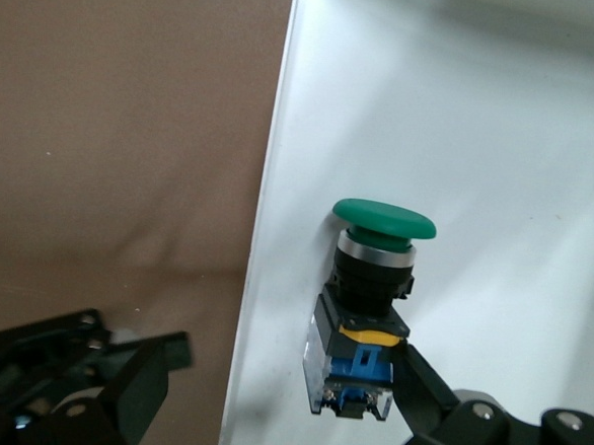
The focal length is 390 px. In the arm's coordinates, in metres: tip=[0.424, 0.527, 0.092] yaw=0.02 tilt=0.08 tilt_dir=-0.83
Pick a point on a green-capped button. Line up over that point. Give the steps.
Green-capped button: pixel (381, 226)
Going straight down, the gripper lands at: (280, 274)
Offset right in the picture ≈ 0.051 m
Offset up in the picture ≈ 0.042 m
Picture right, in the arm's axes = (cos(yaw), sin(yaw)) = (cos(0.02), sin(0.02)) = (1.000, 0.020)
Picture up, in the arm's axes = (-sin(yaw), cos(yaw)) = (-0.020, 1.000)
Move = offset right × picture right + offset up × picture up = 0.051 × (1.000, 0.020) + 0.042 × (-0.020, 1.000) = (0.050, 0.043) m
New position = tip + move = (0.424, 0.527) + (0.050, 0.043) = (0.474, 0.570) m
Distance to move = √(0.050² + 0.043²) = 0.066 m
Lined up before moving (within 0.02 m)? 0.066 ≥ 0.02, so no
